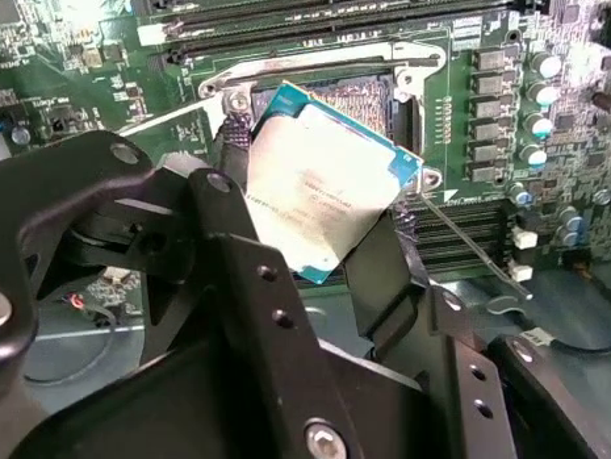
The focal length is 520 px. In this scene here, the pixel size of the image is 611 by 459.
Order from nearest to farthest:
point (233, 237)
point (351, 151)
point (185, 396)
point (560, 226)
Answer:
point (185, 396) → point (233, 237) → point (351, 151) → point (560, 226)

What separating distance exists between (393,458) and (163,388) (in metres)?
0.03

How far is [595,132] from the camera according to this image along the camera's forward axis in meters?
0.24

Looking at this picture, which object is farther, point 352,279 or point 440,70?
point 440,70

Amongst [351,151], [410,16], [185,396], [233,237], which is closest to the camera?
[185,396]

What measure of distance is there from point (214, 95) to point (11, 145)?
0.10 metres

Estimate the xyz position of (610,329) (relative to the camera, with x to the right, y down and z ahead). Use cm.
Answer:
(13.8, 4.5, 24.4)

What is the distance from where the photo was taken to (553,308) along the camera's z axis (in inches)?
10.25

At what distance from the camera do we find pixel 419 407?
89 millimetres

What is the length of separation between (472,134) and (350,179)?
0.11m

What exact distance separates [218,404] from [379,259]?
0.08 metres

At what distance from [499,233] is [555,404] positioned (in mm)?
168

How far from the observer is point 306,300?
280 mm

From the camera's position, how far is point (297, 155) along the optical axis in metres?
0.14

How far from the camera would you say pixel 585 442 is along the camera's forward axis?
9.3 cm

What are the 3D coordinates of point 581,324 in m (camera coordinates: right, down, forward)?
(0.128, 0.044, 0.250)

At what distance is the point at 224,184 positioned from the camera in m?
0.11

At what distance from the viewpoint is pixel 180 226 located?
4.08 inches

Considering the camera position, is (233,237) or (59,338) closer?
(233,237)

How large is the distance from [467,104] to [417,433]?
7.01 inches

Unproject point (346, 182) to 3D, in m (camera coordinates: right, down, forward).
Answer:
(0.011, -0.013, 0.145)

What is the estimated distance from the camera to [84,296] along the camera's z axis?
274 mm

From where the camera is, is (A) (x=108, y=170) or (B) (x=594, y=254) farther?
(B) (x=594, y=254)
